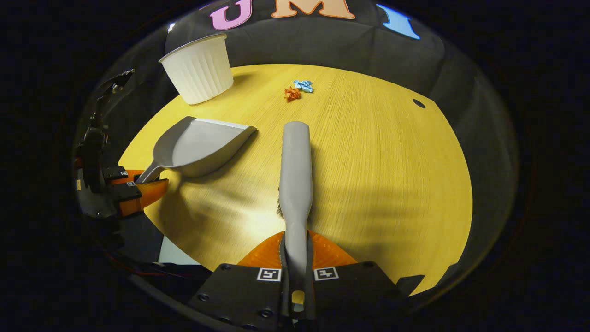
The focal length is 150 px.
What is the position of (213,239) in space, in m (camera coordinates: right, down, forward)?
(-0.103, 0.099, 0.145)

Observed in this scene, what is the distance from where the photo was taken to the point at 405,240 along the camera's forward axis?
0.427 feet

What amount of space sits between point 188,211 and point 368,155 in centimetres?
27.7

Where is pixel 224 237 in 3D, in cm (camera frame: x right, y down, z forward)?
(-8.7, 9.3, 14.7)

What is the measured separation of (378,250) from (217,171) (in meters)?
0.244

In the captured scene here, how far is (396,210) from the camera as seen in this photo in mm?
153

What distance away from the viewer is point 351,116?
0.240m

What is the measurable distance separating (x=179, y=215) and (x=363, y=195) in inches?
10.27

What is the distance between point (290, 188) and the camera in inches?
4.93

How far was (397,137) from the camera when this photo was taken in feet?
0.705

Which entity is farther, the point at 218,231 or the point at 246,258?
the point at 218,231

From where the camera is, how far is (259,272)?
0.205 feet

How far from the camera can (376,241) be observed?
0.446ft

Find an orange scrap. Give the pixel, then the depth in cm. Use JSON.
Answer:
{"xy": [292, 93], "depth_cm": 27.1}

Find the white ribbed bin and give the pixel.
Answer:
(199, 69)

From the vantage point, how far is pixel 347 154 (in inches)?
7.83

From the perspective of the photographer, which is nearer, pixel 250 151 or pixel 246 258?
pixel 246 258

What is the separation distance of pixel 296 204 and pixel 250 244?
3.41 inches

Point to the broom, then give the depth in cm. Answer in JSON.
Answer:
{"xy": [296, 170], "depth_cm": 13.2}
